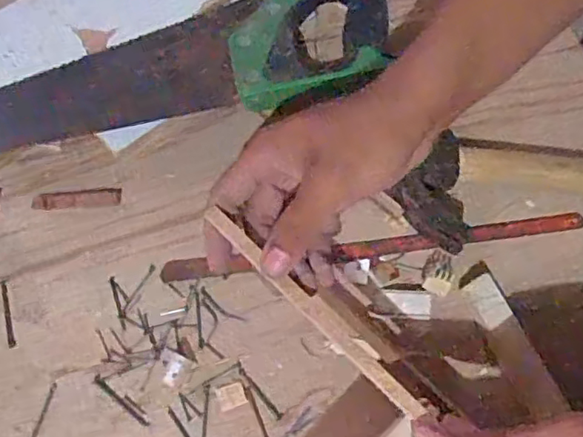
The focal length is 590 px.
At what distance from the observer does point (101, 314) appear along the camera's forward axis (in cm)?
41.5

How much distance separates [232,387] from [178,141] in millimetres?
195

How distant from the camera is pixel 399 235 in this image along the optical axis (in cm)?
44.1

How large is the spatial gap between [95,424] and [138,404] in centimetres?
3.0

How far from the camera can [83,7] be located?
0.493 metres

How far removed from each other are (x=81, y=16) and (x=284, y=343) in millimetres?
317

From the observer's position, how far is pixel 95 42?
1.587 ft

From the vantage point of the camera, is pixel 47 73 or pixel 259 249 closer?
pixel 259 249

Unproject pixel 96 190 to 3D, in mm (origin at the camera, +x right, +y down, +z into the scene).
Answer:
(-148, -21, 450)

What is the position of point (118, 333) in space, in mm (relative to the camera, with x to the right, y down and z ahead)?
(-119, 79, 410)

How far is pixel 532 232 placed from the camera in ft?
1.449

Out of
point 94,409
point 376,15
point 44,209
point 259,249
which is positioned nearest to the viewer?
point 259,249

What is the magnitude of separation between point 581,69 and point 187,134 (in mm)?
332

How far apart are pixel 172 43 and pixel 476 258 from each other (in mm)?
290

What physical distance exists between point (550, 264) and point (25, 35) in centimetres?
45.0

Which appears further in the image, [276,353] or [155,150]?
[155,150]

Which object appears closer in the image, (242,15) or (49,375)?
(49,375)

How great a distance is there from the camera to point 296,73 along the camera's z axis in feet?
1.461

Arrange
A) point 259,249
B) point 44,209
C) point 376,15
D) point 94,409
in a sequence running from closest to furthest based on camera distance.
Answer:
point 259,249, point 94,409, point 44,209, point 376,15

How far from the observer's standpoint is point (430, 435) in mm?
302

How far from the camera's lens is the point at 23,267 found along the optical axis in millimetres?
430

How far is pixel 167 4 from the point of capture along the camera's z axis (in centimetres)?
49.3

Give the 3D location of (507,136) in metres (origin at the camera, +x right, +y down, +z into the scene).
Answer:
(0.178, -0.067, 0.484)
